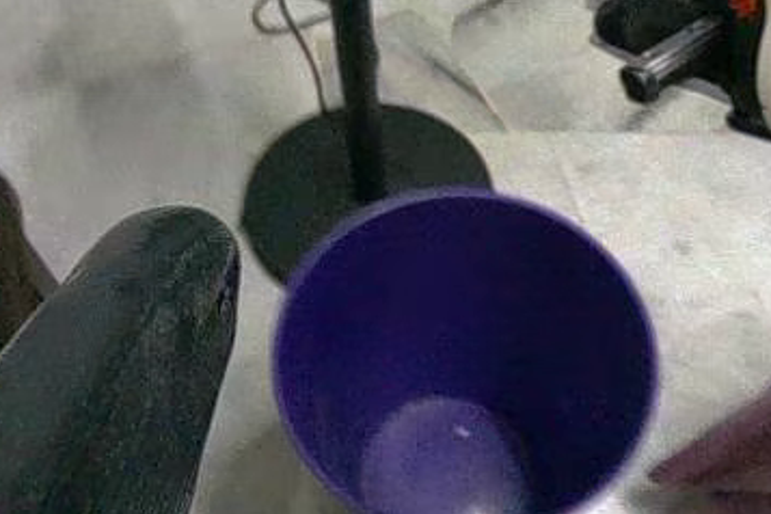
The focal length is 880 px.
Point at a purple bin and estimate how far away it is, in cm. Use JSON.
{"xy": [430, 422], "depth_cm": 85.6}
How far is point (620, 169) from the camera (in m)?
1.043
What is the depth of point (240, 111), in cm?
105.1
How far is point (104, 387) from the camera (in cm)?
6.5
